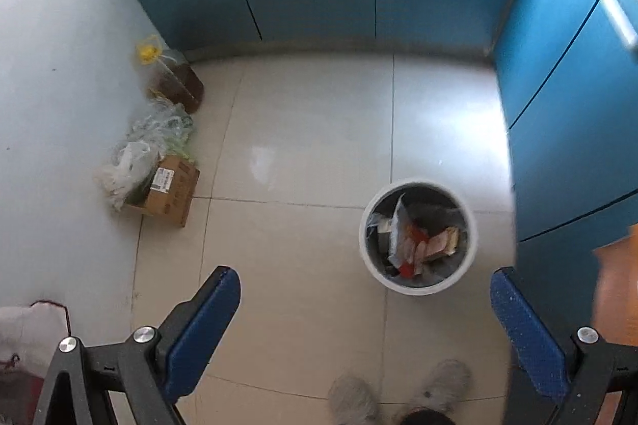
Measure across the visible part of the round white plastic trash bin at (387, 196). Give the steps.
True size ≈ 25.0 cm
Opposite edges: (370, 202), (465, 273)
Size in pixels = √((465 − 370)² + (273 − 202)²) = 119 px
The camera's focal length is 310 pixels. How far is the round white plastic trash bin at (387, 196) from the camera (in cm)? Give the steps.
Depth = focal length × true size / size in pixels = 310 × 25.0 / 119 = 65.1 cm
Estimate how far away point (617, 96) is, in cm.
36.9
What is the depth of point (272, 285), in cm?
85.6
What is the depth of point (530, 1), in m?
0.650
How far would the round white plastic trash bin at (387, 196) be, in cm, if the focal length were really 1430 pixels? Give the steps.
Depth = focal length × true size / size in pixels = 1430 × 25.0 / 119 = 300.4 cm
